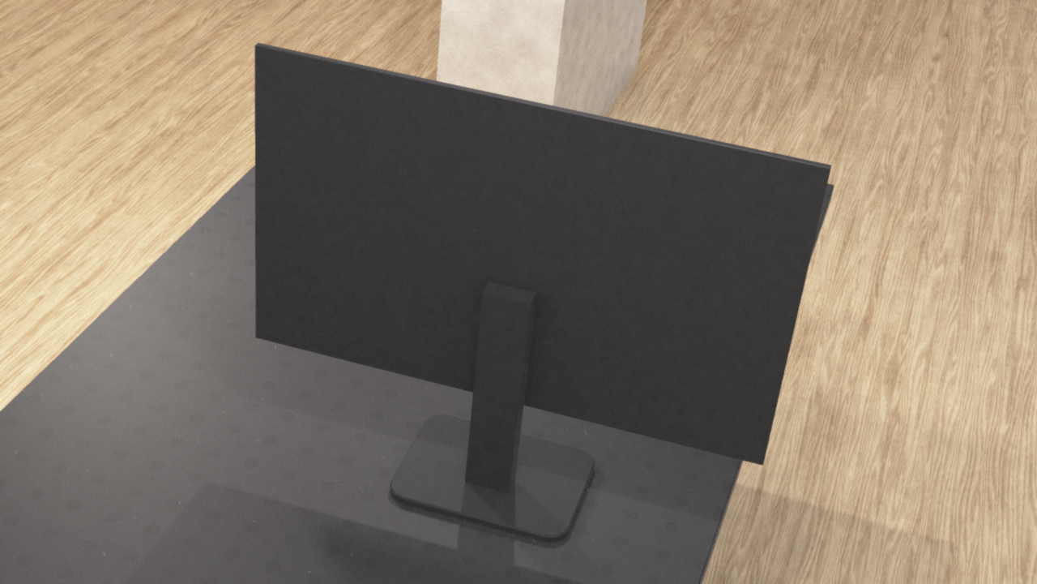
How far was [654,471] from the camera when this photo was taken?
1.921m

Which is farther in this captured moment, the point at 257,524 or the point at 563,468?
the point at 563,468

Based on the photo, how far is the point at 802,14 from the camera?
481.4 centimetres

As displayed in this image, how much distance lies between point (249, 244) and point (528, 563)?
2.438ft

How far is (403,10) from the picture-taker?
4564mm

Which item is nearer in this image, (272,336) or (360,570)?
(360,570)

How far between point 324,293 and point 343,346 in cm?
7.3

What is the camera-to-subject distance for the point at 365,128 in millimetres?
1675

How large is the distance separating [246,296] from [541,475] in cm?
53.3

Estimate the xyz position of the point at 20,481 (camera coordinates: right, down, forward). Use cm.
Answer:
(-57.4, 21.8, 180.4)

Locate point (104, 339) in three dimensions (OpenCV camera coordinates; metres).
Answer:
(-0.541, 0.062, 2.045)

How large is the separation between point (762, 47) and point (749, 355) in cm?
303.3

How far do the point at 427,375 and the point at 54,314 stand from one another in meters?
1.573

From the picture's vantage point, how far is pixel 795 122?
418.9cm

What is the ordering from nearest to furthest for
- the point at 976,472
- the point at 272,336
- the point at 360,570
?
1. the point at 360,570
2. the point at 272,336
3. the point at 976,472

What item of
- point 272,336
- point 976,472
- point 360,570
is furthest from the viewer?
point 976,472

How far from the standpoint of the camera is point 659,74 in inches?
171.72

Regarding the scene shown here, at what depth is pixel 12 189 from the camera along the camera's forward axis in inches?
139.56

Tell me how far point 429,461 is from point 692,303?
0.408 m

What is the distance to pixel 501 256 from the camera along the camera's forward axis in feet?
5.611

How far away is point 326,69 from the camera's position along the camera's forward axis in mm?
1651

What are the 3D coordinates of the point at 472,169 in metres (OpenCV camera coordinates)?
(-0.049, -0.130, 1.663)
